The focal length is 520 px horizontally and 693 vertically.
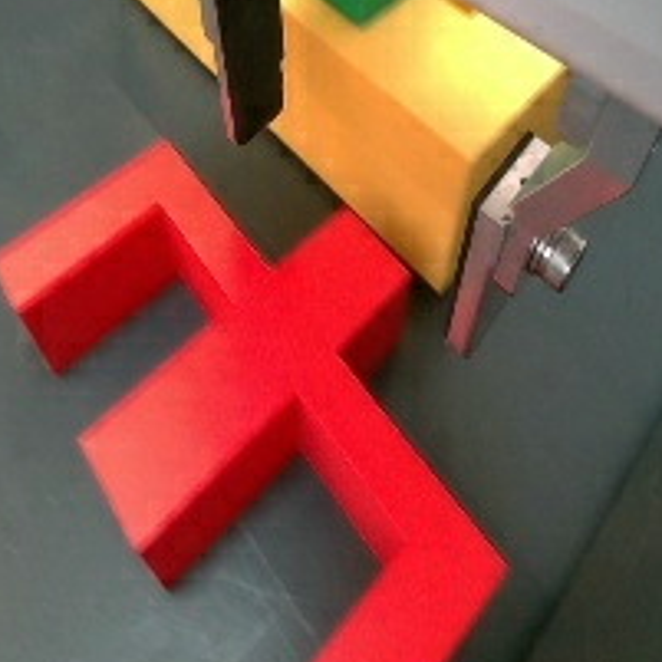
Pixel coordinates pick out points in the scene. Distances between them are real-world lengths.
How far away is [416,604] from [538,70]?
0.133 metres

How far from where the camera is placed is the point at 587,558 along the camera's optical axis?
146 millimetres

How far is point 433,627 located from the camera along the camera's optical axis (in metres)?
0.120

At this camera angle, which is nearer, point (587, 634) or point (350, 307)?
point (587, 634)

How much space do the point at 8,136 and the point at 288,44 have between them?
0.455 ft

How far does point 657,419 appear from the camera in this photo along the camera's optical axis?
177mm

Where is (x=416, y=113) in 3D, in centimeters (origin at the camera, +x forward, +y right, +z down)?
(16.0, 2.7, -5.1)

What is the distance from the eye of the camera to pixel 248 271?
0.535ft

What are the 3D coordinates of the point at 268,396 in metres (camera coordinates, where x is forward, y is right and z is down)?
(0.145, -0.018, 0.014)

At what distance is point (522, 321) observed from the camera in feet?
0.634

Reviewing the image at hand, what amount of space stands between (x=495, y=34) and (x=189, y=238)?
11.9 centimetres

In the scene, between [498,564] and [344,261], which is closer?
[498,564]

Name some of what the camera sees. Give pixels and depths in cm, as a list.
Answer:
- yellow board [410, 146]: 16.7 cm

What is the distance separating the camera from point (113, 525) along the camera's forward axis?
0.158 meters

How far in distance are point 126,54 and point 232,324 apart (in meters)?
0.165

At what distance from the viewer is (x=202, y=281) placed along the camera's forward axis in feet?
0.572

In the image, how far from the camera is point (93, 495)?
161 mm
